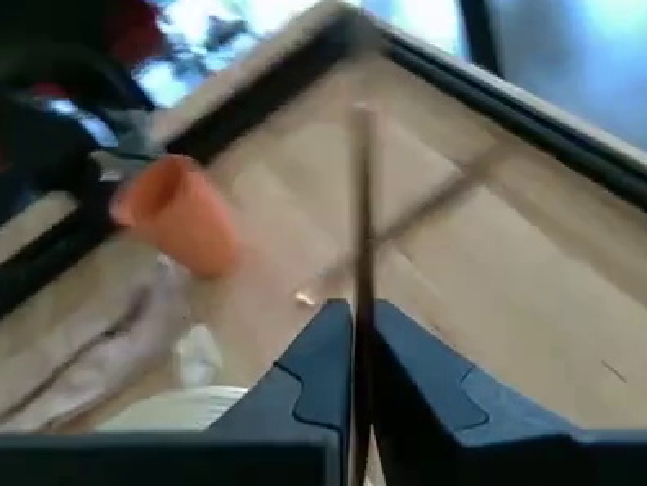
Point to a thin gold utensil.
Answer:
[361, 216]

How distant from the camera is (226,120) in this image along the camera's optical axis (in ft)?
2.170

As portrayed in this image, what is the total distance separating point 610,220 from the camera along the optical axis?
0.381 metres

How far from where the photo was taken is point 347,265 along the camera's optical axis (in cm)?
45.4

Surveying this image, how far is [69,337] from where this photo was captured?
0.539 meters

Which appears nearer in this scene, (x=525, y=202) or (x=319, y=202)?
(x=525, y=202)

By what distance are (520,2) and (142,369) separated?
1961 millimetres

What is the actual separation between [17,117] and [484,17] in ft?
3.502

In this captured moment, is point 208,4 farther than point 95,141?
Yes

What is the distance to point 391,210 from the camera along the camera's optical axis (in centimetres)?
46.9

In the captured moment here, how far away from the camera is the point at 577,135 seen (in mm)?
417

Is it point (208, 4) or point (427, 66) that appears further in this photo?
point (208, 4)

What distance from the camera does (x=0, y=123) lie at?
49.0 cm

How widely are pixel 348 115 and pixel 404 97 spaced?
62 mm

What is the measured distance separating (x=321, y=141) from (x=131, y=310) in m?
0.259

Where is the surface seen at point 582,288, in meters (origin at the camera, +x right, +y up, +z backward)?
(0.174, -0.031, -0.360)

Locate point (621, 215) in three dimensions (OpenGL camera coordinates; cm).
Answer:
(21.2, 2.0, -38.0)

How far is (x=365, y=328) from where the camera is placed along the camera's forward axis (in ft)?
0.304
